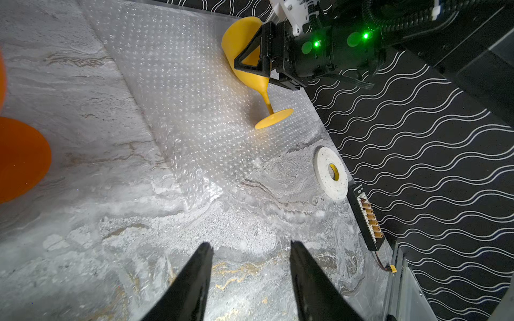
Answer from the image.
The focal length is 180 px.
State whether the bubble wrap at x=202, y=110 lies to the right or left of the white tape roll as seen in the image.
Left.
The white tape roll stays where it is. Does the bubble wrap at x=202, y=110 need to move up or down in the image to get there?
Down.
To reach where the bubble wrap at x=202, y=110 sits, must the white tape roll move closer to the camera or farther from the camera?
Closer.
